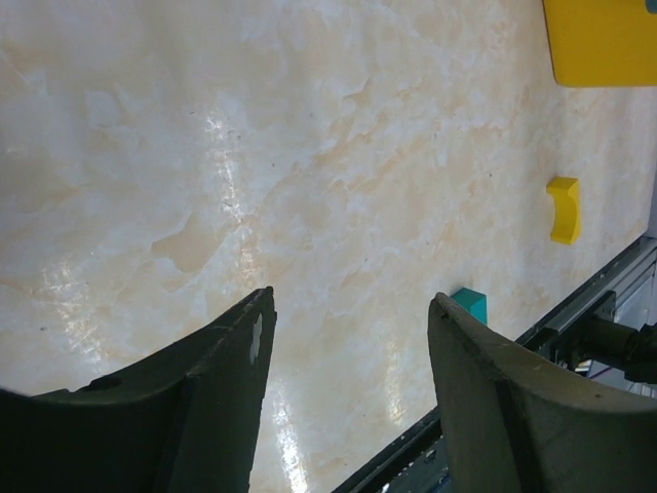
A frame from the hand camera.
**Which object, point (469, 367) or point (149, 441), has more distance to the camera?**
Point (469, 367) lies farther out.

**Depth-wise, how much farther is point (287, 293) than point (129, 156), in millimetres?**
I'd say 77 millimetres.

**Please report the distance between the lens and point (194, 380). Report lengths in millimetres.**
Somewhere near 77 millimetres.

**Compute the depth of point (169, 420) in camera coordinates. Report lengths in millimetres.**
Looks like 66 millimetres.

